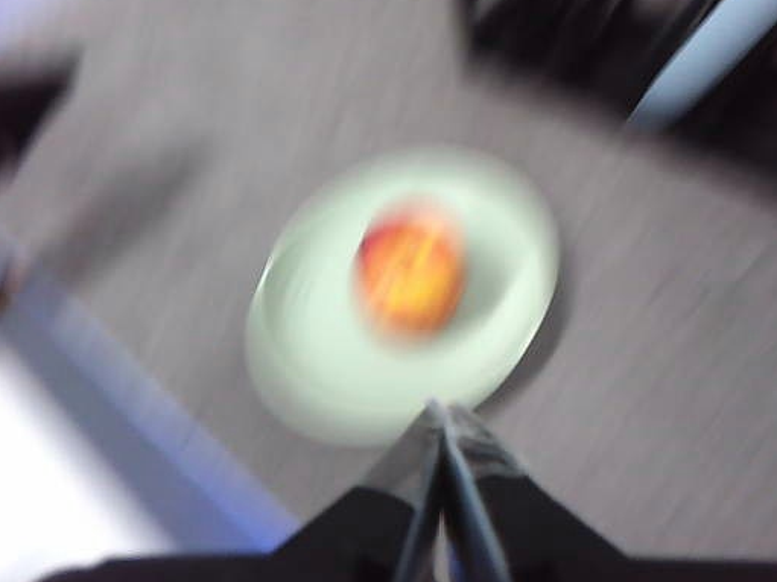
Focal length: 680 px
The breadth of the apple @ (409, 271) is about 66 mm.
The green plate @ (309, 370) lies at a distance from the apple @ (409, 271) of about 107 mm.
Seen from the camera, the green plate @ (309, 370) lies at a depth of 452 mm.
